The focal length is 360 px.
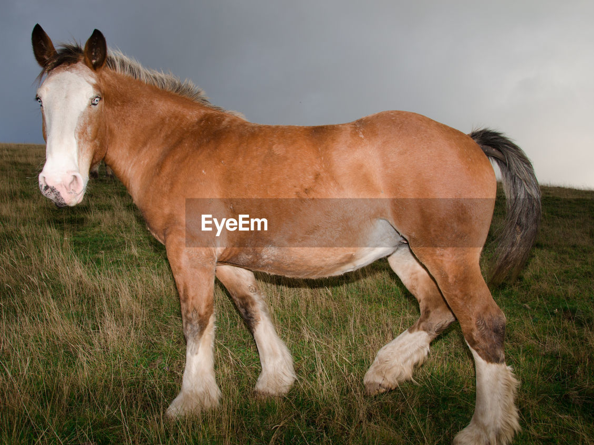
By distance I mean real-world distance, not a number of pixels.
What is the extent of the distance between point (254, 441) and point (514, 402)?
2281 millimetres

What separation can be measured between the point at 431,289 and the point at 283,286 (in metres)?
2.58

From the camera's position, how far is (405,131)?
2.87 m

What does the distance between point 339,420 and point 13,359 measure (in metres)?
3.30

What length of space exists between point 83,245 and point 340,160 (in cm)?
687

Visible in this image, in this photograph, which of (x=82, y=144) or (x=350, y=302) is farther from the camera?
(x=350, y=302)

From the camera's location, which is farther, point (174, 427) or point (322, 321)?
point (322, 321)

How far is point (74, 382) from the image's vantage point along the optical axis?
3.26 meters

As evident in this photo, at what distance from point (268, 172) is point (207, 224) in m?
0.69

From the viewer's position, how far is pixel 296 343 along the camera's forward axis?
14.0ft

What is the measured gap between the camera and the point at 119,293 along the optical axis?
4.99 meters

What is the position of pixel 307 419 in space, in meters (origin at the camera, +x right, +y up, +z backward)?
(0.09, -1.66, -3.01)

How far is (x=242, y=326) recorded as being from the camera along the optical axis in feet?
15.0

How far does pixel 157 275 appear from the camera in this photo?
5.91 meters

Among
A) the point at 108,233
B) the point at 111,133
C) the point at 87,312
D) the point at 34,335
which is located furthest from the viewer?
the point at 108,233

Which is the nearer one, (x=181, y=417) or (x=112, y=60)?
(x=181, y=417)

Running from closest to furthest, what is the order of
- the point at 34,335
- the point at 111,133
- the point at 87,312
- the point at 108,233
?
the point at 111,133 < the point at 34,335 < the point at 87,312 < the point at 108,233

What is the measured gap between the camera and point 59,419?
112 inches

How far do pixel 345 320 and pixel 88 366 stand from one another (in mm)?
3027

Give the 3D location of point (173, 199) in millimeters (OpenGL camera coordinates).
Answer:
(-1075, 198, -3070)

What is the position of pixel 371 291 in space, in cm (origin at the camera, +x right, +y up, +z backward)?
(119, -111, -579)

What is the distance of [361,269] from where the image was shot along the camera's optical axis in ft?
21.1

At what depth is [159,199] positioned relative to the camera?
311 centimetres
